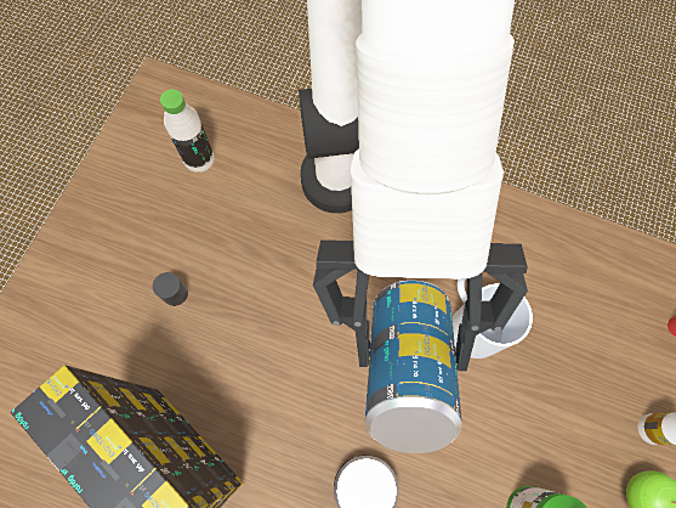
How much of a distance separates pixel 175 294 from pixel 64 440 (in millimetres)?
296

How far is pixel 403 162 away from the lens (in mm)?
242

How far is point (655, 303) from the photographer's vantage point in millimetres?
767

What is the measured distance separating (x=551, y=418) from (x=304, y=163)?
1.731 ft

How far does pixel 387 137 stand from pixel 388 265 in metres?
0.082

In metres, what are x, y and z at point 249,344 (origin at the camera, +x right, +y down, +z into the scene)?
(-0.129, 0.133, 0.731)

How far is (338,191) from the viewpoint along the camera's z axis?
0.780 meters

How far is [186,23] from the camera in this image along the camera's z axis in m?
1.785

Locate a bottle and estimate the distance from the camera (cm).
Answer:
[186,131], 72.4 cm

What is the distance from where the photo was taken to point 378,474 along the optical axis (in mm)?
642

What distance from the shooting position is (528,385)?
28.33 inches

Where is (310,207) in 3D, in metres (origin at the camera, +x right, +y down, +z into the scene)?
(-0.044, -0.074, 0.808)

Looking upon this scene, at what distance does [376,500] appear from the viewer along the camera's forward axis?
2.071 ft

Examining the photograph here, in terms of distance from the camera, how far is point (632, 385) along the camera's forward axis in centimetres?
72.3

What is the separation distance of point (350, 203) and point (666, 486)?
1.869ft
